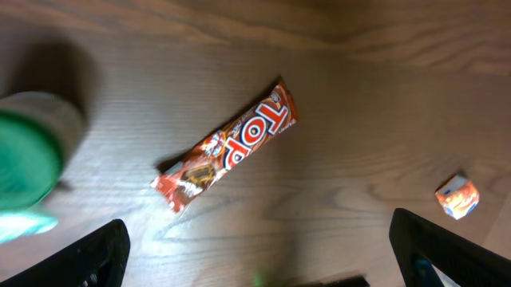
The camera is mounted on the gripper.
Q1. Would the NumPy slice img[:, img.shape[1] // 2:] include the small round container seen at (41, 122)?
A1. no

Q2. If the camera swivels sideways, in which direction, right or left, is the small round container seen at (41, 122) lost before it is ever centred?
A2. right

